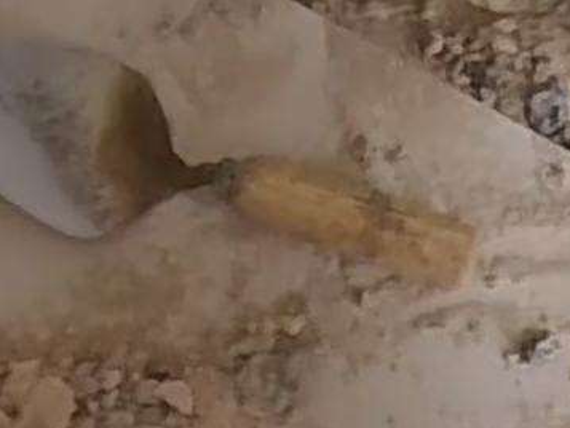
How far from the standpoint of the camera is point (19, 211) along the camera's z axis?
59.9cm

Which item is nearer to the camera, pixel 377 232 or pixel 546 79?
pixel 377 232

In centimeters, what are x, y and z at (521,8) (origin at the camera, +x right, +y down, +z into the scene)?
(12.1, -10.6, 61.6)

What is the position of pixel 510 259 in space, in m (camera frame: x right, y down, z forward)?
(0.112, 0.022, 0.602)

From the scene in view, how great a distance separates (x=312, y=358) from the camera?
58.4cm

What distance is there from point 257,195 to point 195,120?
0.07 meters

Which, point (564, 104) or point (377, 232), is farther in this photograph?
point (564, 104)

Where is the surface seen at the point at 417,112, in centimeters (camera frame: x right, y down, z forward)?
(6.8, -5.3, 61.8)

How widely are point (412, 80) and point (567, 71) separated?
80 millimetres

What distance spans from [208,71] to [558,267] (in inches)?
8.00

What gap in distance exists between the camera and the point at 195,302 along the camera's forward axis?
0.60 metres

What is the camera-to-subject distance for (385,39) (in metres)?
0.63

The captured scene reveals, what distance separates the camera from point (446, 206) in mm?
606

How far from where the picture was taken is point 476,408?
1.928ft

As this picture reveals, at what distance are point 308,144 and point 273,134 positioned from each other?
0.02 metres

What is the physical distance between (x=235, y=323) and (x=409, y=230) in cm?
10.1

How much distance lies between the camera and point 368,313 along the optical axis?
591 mm

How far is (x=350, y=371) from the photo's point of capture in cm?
58.6

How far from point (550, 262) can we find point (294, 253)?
0.416 feet

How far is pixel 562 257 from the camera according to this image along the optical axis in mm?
603
